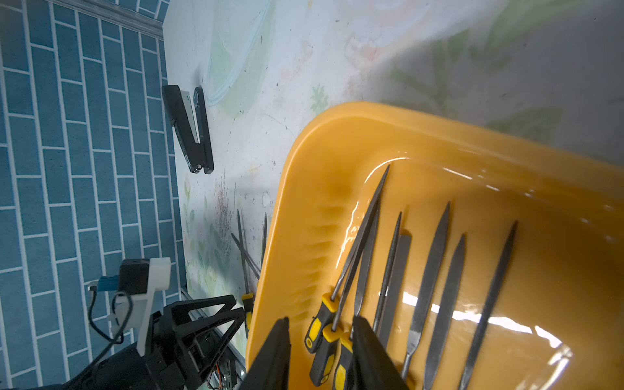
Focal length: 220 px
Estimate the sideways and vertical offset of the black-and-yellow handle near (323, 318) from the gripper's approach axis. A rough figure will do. right: 1 centimeter and down: 8 centimeters
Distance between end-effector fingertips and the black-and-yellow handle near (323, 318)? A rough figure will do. ~10 centimeters
